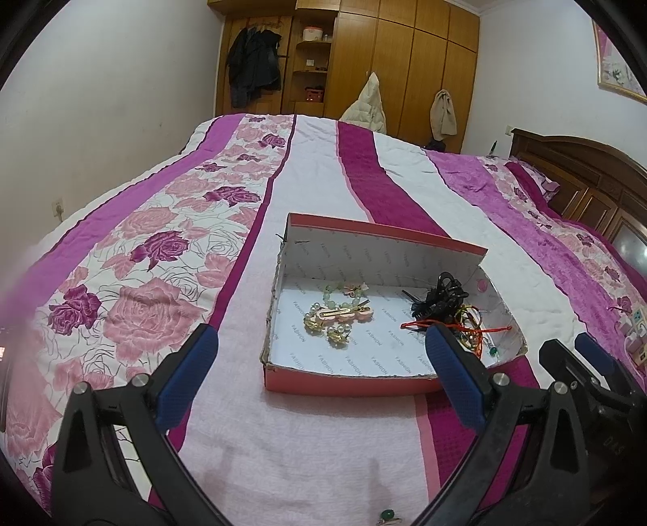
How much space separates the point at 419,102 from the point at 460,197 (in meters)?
1.966

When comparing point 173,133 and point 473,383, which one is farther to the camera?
point 173,133

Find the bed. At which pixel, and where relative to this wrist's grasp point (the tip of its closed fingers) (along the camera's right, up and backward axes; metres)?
(307, 437), offset (-0.009, -0.105, -0.027)

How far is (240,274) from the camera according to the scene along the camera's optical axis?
29.6cm

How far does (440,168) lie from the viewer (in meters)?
1.008

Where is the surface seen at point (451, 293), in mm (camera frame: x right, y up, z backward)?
(155, -42, -261)

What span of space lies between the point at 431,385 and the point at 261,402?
0.481 ft

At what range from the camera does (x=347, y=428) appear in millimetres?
166

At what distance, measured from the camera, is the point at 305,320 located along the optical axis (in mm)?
254

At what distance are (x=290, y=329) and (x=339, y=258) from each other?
10.8cm

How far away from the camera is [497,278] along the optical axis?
37.1cm

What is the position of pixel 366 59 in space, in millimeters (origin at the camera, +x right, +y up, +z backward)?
(467, 1963, -1845)

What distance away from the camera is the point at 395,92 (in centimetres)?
203.9

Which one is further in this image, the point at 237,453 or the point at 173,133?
the point at 173,133

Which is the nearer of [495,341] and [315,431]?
[315,431]

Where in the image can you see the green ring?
(387,514)

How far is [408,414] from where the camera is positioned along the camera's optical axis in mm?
178

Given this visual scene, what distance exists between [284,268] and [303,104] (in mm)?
2632

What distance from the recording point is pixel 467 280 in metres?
0.323

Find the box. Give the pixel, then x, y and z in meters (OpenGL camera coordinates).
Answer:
(347,378), at (0.021, -0.087, -0.163)
